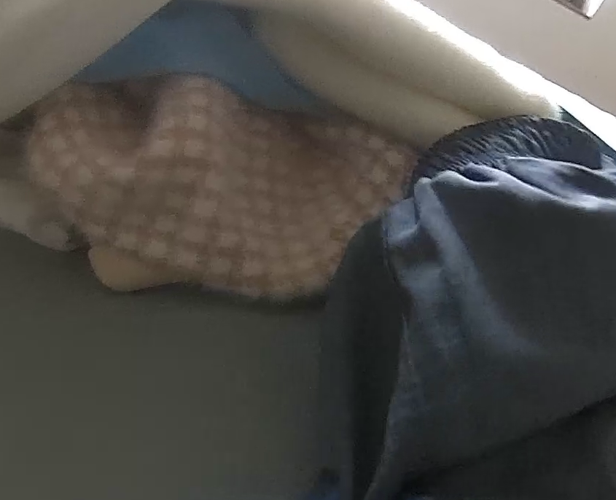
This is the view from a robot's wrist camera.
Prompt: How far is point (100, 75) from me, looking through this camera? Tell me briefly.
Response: Around 228 millimeters.

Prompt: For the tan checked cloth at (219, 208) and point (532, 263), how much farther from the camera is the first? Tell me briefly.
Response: Depth difference is 76 millimeters.

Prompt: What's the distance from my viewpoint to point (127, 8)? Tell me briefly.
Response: Point (127, 8) sits about 202 millimeters away.

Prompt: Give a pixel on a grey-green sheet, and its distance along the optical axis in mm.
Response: (1, 368), 180 millimeters

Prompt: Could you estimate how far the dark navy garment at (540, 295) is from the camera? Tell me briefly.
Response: Looks like 148 millimeters.

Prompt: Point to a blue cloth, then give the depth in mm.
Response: (197, 47), 233 millimeters

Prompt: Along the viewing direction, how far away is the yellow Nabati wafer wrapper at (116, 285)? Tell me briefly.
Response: I don't see any yellow Nabati wafer wrapper in this image.

